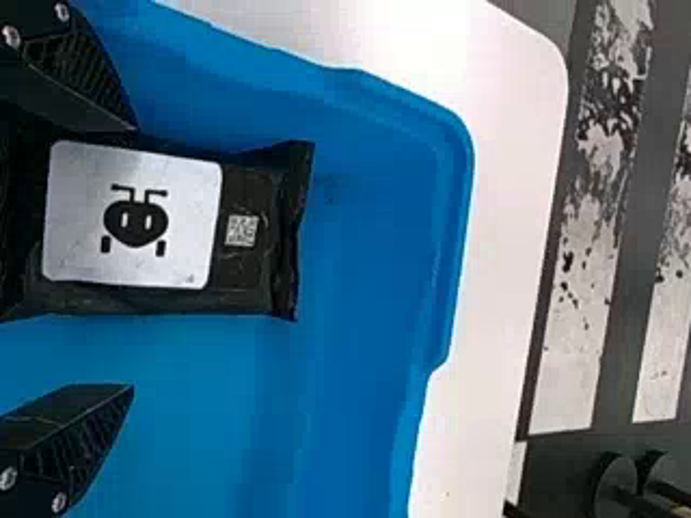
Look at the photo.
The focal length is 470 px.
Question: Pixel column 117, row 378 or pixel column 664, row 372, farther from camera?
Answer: pixel column 664, row 372

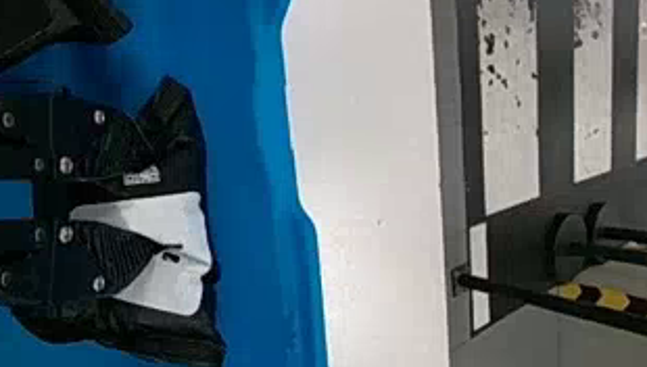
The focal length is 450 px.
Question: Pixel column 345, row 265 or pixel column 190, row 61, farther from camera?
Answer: pixel column 345, row 265

